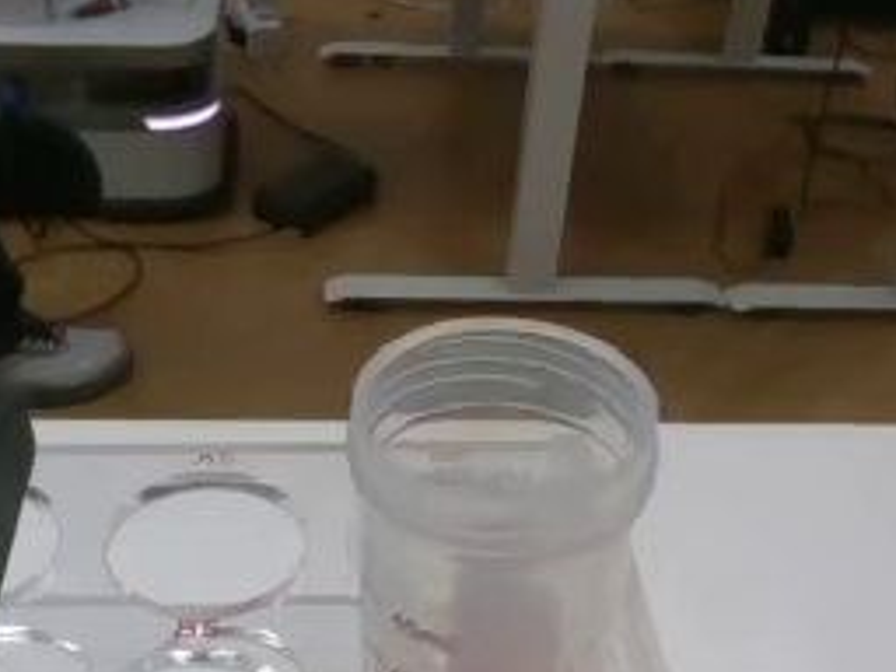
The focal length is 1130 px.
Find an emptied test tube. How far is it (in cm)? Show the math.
Pixel: (502, 407)
Endpoints: (365, 654), (607, 654)
Span in pixels = 607 − 365 = 242 px
Real span ≈ 2.5 cm
Distance from the camera = focal length × real span / span in pixels = 1130 × 2.5 / 242 = 11.7 cm
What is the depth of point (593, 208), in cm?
192.5
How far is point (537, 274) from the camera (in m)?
1.628
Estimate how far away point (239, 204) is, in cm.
188.0
